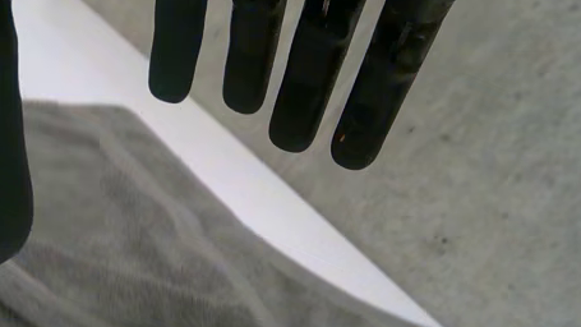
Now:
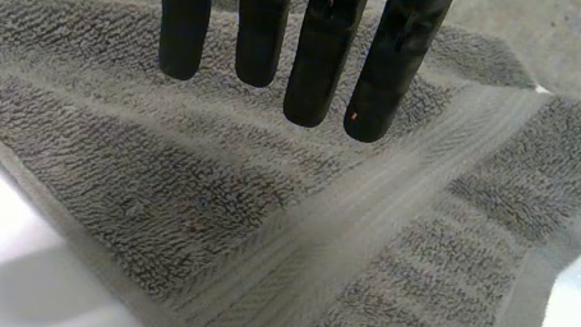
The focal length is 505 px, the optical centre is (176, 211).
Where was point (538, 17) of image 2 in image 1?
[353, 189]
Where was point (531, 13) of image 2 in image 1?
[348, 184]
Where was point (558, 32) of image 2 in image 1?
[368, 204]
